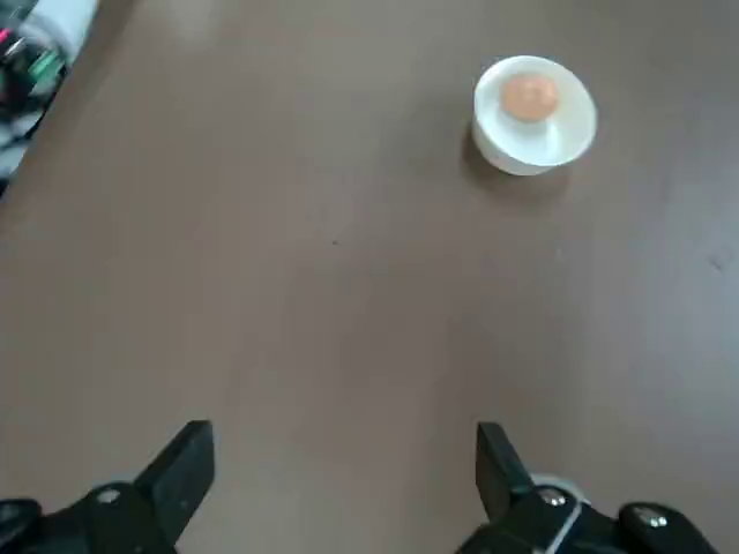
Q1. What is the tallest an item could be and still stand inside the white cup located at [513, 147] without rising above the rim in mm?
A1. About 46 mm.

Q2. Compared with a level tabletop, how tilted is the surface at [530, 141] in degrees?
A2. About 3 deg.

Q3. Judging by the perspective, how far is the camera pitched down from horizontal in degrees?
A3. About 75 deg.

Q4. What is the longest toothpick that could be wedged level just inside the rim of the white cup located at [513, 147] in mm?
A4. About 110 mm.

